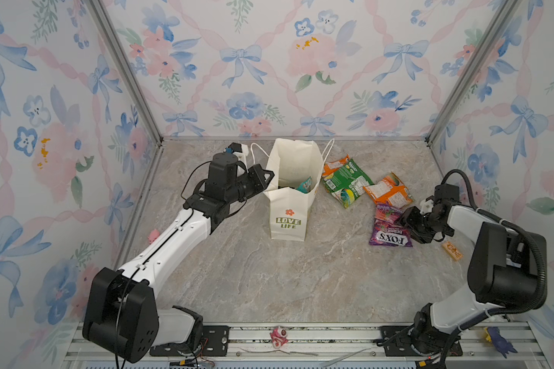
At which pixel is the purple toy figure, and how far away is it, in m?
(493, 336), 0.745 m
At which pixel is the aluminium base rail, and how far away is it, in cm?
(318, 351), 74.2 cm
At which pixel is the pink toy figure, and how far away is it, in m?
(278, 337), 0.721 m
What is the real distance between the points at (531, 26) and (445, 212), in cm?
58.0
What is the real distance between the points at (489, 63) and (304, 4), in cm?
63.7
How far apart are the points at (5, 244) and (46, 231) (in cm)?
9.9
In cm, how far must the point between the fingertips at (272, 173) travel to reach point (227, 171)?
21.3
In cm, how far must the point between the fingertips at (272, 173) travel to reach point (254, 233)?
25.5
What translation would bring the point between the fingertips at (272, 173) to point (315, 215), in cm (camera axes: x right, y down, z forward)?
14.5, 15.3, 18.6
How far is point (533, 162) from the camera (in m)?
0.771
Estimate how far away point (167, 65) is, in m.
1.007
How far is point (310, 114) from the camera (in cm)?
118.1
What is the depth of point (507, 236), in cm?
51.6
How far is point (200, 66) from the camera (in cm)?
101.2
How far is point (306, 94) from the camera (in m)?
1.102
